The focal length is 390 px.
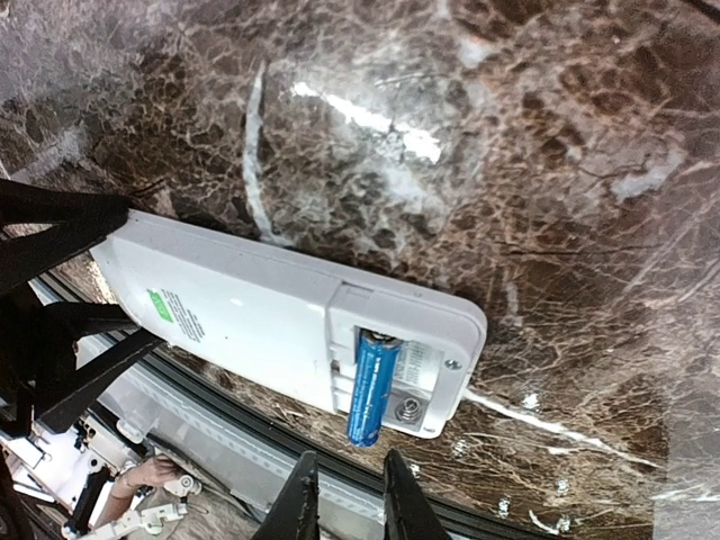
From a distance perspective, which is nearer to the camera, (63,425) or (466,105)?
(466,105)

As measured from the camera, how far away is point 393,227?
0.084 metres

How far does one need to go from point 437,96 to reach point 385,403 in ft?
0.261

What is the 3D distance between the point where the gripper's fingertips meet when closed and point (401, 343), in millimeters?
37

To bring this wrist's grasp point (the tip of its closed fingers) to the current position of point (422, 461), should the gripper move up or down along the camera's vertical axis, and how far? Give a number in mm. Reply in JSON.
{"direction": "down", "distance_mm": 38}

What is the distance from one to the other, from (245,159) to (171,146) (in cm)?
2.6

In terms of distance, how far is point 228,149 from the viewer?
87mm

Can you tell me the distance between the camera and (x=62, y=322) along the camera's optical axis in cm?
15.2

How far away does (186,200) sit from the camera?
0.107 meters

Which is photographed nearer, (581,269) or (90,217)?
(581,269)

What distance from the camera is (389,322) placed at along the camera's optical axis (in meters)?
0.084

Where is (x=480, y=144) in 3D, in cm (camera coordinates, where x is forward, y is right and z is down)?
(6.4, 2.4, -2.3)

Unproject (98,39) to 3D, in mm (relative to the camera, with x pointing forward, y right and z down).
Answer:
(77, -69, -63)

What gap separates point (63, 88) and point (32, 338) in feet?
0.391

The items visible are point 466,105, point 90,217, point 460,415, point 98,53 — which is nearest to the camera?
point 466,105

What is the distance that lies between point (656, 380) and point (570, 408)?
29 millimetres

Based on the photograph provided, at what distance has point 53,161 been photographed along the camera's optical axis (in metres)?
0.126

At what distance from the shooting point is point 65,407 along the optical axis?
4.96 inches

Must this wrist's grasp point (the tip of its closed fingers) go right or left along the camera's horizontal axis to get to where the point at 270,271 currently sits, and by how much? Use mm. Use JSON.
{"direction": "left", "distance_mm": 19}

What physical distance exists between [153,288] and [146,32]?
3.06 inches

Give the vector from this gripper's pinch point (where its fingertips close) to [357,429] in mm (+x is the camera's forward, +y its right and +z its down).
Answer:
(16, 2, -4)

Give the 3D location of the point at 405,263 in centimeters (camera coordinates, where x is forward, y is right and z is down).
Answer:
(9.0, 1.3, -0.2)

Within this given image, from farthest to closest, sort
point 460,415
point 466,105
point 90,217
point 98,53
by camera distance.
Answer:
point 460,415, point 90,217, point 98,53, point 466,105

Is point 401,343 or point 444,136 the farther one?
point 401,343

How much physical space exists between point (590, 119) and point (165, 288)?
11.7cm

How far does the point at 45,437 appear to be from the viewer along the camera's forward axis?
2212 mm

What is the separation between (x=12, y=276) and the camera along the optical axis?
86 mm
